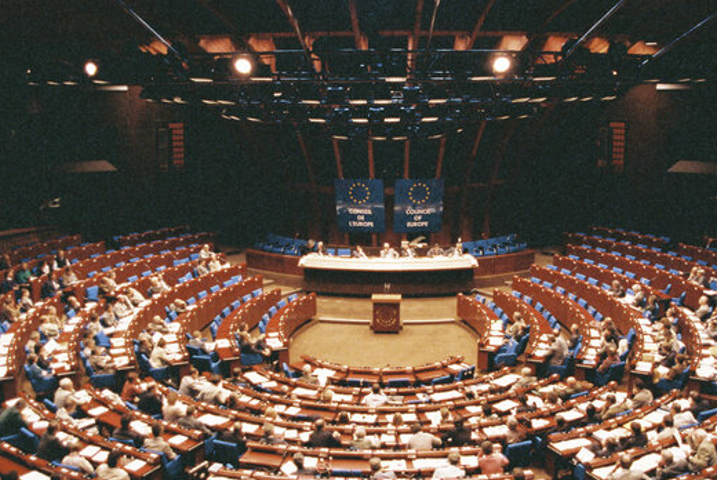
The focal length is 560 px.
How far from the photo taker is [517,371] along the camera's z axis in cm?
1216

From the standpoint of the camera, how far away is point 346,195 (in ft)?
72.9

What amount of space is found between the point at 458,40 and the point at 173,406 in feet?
48.4

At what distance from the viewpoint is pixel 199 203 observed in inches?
1049

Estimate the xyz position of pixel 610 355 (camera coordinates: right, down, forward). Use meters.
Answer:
(5.41, 2.47, 11.49)

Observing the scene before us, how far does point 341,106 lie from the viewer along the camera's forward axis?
56.0 feet

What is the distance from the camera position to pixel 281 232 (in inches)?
979

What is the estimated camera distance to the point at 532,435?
8740 mm

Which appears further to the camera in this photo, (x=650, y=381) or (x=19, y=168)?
(x=19, y=168)

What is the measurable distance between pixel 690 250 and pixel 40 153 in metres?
24.4

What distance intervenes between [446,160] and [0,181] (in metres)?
16.3

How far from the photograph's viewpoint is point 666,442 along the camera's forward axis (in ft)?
25.4

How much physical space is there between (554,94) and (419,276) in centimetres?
780

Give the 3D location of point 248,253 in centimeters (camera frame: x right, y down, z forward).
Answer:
(-444, 57, 2328)

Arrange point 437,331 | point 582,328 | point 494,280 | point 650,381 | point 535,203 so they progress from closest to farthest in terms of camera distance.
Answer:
point 650,381 < point 582,328 < point 437,331 < point 494,280 < point 535,203

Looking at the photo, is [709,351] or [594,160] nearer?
[709,351]

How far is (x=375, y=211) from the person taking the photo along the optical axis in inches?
869

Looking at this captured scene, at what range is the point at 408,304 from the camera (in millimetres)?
19380

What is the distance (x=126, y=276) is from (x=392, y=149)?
10.7 metres

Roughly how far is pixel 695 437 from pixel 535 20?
1489cm

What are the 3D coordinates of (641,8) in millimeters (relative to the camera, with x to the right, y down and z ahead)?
(8314, -6747, 16208)

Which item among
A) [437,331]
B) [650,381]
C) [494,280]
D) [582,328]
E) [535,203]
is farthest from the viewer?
[535,203]

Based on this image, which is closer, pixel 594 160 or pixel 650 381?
pixel 650 381
